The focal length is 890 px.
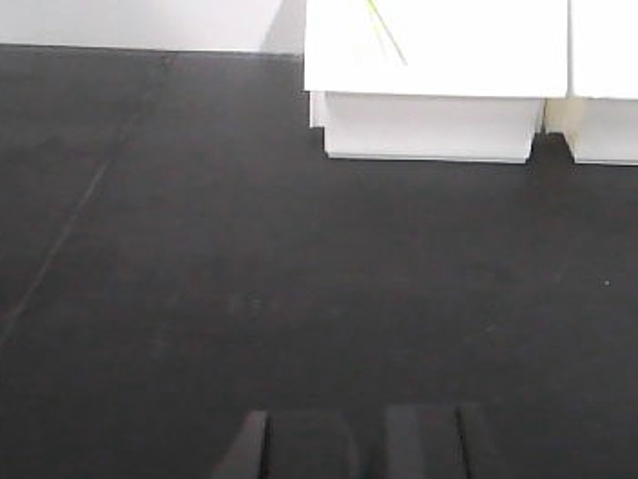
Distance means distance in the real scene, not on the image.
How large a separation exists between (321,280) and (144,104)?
0.874ft

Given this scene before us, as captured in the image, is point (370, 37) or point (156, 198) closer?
point (156, 198)

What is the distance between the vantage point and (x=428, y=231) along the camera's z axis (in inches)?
19.28

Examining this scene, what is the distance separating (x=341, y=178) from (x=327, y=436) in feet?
1.463

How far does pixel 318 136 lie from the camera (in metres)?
0.602

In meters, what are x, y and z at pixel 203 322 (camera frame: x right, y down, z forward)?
(-0.053, 0.038, 0.415)

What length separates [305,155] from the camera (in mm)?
574

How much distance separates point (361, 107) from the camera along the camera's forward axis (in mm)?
553

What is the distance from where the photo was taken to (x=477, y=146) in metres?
0.564

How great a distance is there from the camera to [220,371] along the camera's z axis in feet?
1.258

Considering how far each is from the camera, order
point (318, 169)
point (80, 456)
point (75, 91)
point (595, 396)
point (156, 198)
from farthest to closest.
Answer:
point (75, 91), point (318, 169), point (156, 198), point (595, 396), point (80, 456)

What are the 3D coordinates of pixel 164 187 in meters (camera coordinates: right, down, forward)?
(-0.091, -0.031, 0.535)

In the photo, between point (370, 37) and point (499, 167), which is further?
point (370, 37)

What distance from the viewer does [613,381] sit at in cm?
37.9

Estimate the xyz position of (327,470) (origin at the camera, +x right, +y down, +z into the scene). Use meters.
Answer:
(0.001, 0.025, 0.097)

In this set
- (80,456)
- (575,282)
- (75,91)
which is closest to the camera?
(80,456)

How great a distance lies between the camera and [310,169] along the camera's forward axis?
555mm

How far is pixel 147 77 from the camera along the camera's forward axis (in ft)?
2.295

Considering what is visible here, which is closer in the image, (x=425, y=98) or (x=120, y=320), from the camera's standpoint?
(x=120, y=320)

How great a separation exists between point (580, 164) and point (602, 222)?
0.255ft

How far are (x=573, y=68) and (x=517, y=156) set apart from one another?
0.067 metres

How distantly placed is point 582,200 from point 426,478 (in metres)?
0.457
